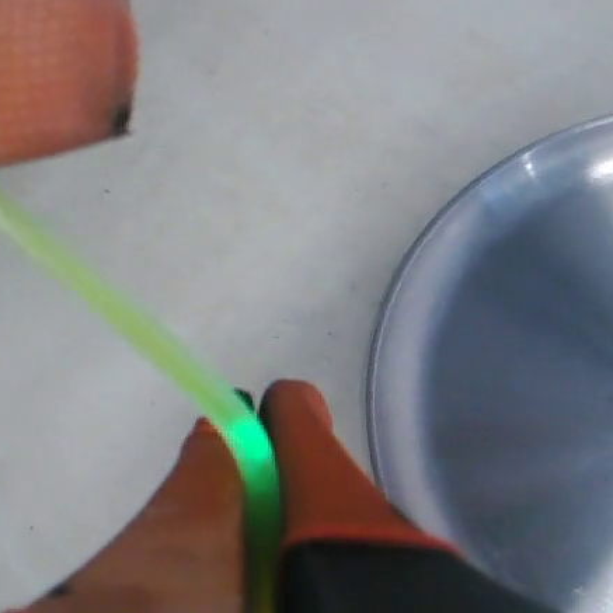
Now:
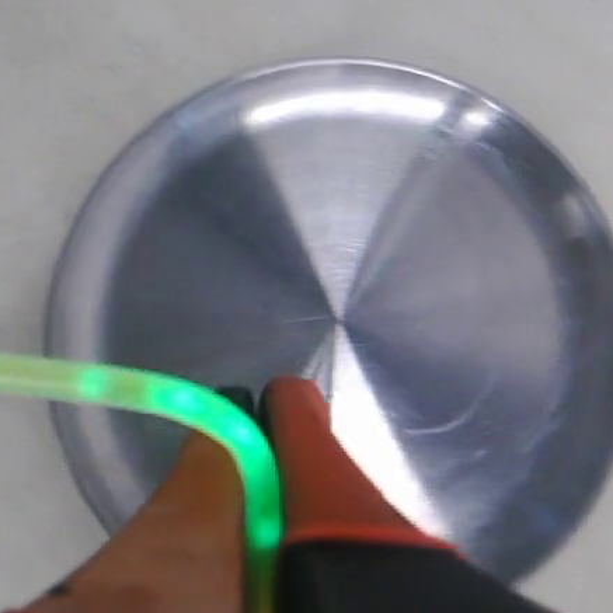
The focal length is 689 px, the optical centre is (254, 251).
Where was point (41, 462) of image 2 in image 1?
hidden
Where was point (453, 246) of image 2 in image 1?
out of view
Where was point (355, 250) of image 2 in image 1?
out of view
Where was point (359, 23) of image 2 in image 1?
out of view
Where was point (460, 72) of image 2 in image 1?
out of view
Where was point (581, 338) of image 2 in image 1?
out of view
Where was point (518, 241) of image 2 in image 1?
out of view
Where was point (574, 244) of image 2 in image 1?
out of view
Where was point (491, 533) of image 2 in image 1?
out of view
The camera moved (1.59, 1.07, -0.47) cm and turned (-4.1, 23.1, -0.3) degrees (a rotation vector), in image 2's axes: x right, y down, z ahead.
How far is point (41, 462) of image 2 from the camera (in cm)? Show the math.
In image 1: hidden, so can't triangulate
Estimated depth ≈ 29.0 cm
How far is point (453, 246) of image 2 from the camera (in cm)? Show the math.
In image 1: out of view, so can't triangulate
Estimated depth ≈ 33.0 cm
